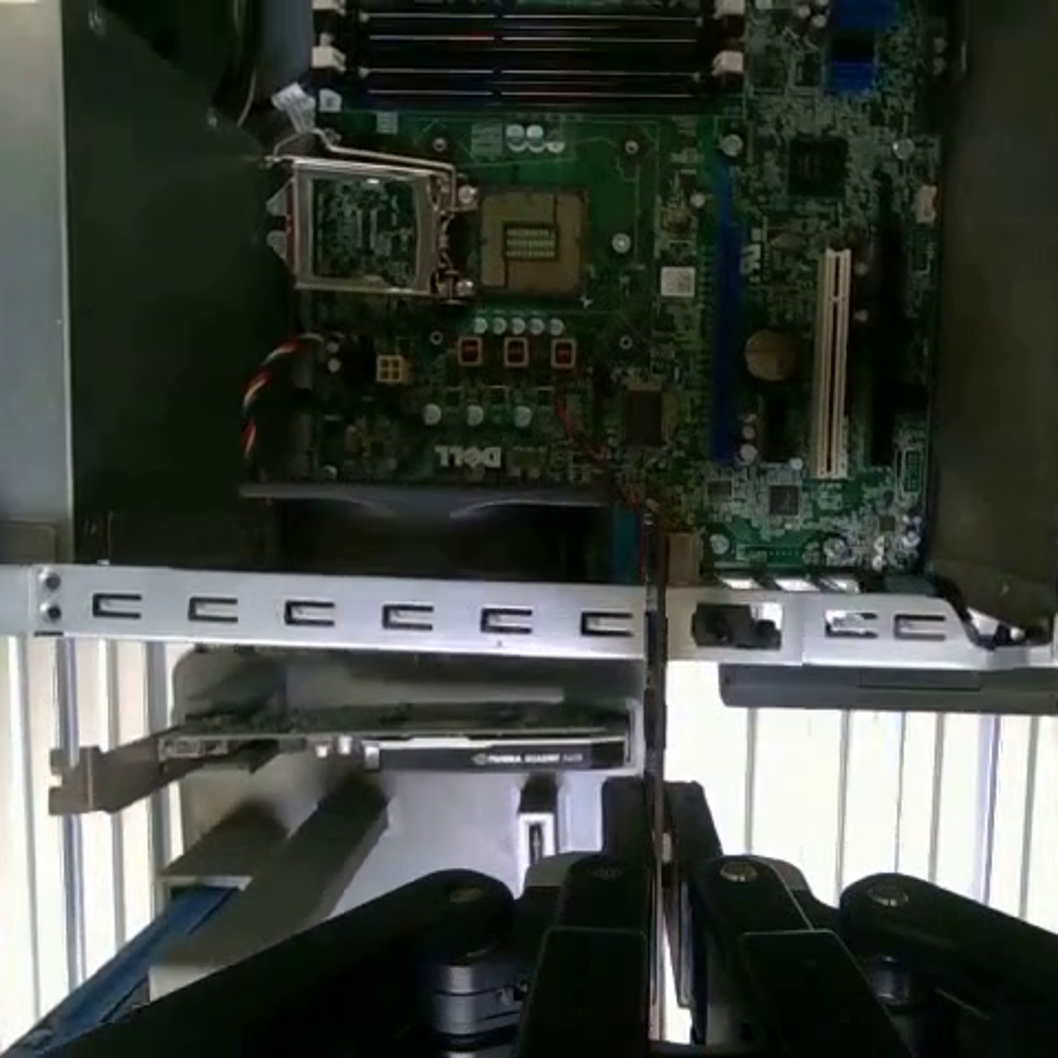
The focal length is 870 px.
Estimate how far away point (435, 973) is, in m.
0.100
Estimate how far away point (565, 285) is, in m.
0.339
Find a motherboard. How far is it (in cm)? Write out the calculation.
Pixel: (613, 247)
Endpoints: (287, 259), (936, 292)
Apparent span = √((936 − 287)² + (292 − 259)²) = 650 px
True span ≈ 24.7 cm
Distance from the camera = focal length × true span / apparent span = 870 × 24.7 / 650 = 33.1 cm
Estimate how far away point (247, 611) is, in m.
0.193
